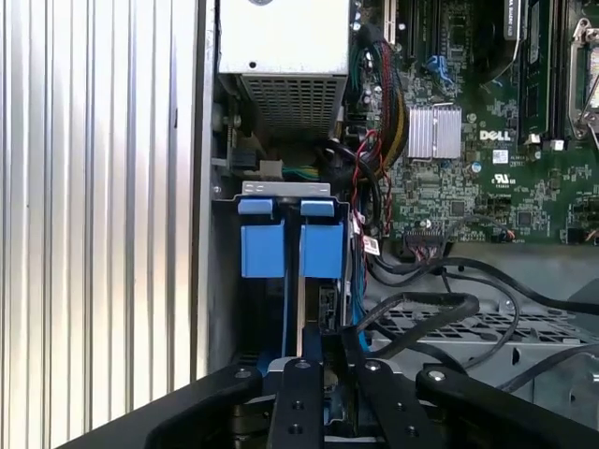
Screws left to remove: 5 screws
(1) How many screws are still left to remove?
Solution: 5 screws
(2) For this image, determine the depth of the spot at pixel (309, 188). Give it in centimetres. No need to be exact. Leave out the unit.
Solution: 19
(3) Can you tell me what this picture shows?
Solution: It shows the inside of an open desktop computer seen from above, with a circuit board, cables, a metal power supply box and blue plastic parts, and a black gripper reaching in from the bottom.
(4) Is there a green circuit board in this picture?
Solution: Yes, there is a green circuit board at the upper right.
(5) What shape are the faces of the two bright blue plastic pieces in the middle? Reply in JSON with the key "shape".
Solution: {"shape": "rectangular"}
